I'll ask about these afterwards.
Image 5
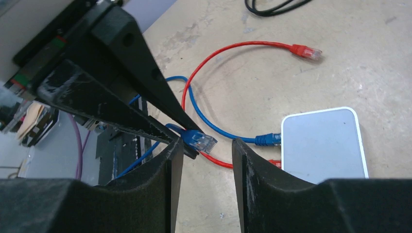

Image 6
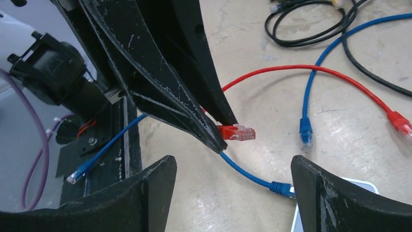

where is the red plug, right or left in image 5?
Right

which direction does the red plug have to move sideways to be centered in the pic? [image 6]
Left

